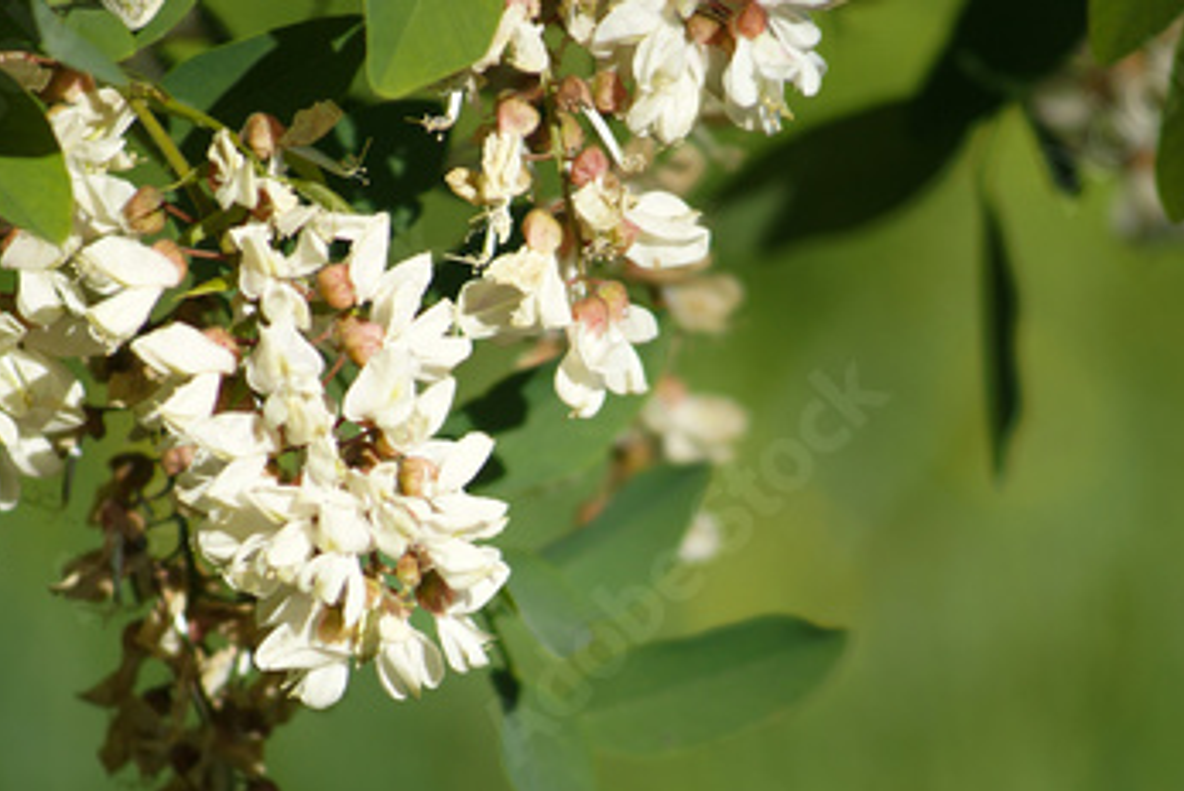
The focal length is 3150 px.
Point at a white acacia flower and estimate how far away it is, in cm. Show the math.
Location: (641, 224)
Endpoints: (573, 196), (706, 251)
Span in the image = √((706 - 573)² + (251 - 196)²) = 144 px
Real span ≈ 2.0 cm
Depth = focal length × real span / span in the image = 3150 × 2.0 / 144 = 43.8 cm
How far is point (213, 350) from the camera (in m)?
0.405
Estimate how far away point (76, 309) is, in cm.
41.3
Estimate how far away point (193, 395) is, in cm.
40.3
